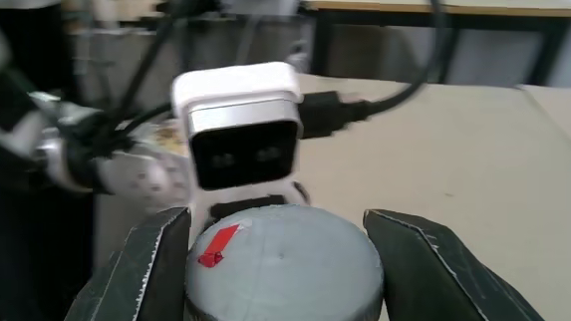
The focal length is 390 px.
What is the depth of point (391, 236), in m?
0.091
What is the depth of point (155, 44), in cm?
18.0
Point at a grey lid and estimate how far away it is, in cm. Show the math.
Pixel: (290, 299)
Edge pixels: (186, 287), (382, 287)
Size in pixels = 382 - 186 = 196 px
Real size ≈ 4.2 cm
Distance from the camera = focal length × real size / size in pixels = 390 × 4.2 / 196 = 8.4 cm
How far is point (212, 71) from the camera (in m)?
0.146
